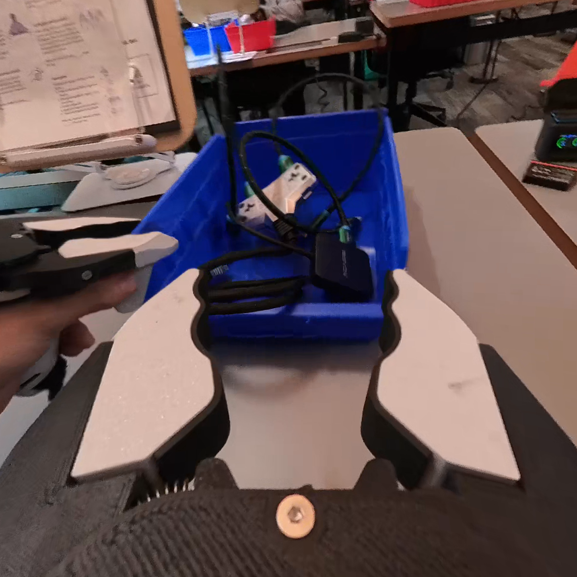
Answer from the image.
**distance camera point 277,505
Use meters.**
I'd say 0.051 meters.

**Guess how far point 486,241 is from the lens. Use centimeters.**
Around 34.8 centimeters.

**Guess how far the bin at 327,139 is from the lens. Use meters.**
Roughly 0.413 meters.

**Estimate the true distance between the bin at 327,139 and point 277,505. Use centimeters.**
I'd say 42.9 centimeters.

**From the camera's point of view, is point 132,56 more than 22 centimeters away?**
yes

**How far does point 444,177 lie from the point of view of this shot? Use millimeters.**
456 millimeters.

